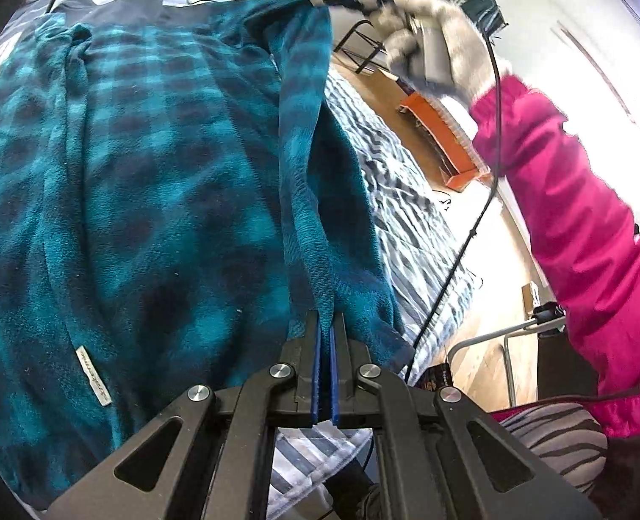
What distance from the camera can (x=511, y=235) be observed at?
2389 millimetres

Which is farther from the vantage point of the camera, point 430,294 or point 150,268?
point 430,294

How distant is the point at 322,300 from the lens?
12.1 cm

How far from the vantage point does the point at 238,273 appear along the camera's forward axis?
6.26 inches

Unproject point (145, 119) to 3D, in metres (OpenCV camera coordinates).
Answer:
(-0.145, -0.115, 0.160)

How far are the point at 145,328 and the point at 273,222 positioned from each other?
11.1 centimetres

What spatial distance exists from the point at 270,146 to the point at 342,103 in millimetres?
262

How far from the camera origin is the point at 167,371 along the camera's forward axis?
119 millimetres

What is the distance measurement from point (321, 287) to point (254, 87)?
0.809ft

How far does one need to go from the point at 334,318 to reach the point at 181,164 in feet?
0.502

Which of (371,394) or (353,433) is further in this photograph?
(353,433)

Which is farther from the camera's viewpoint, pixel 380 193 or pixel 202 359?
pixel 380 193

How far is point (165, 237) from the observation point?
0.142 metres

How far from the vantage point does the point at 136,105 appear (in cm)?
16.1

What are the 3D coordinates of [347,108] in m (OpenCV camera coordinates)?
(0.048, -0.258, 0.395)

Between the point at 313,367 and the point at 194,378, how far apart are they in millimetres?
85

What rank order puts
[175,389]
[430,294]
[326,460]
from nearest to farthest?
[175,389], [326,460], [430,294]

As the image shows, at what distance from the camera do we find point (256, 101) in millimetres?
231

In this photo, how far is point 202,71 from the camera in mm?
214

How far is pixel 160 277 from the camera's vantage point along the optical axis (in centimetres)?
13.3

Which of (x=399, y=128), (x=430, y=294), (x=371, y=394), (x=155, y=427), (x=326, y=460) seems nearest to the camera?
(x=155, y=427)

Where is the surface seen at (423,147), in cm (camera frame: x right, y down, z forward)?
(73.9, -80.0, 165.1)

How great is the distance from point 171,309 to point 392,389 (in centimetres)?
12.3
